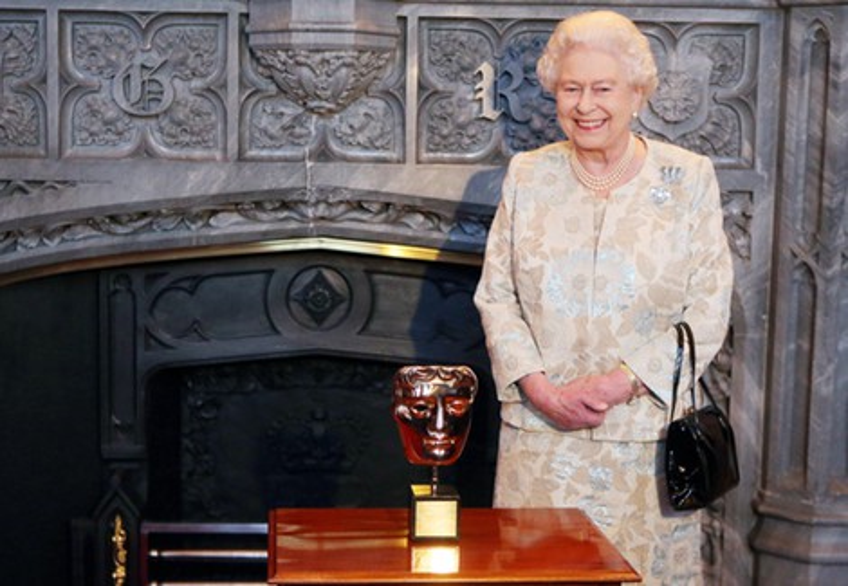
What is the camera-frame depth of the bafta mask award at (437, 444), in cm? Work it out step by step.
Edge pixels: (435, 364), (435, 540)
Real size across the line of sight ≈ 24.8 cm
Apparent size = 540 − 364 = 176 px
Focal length ≈ 1700 px
Depth = focal length × real size ÷ apparent size = 1700 × 24.8 ÷ 176 = 239.5 cm
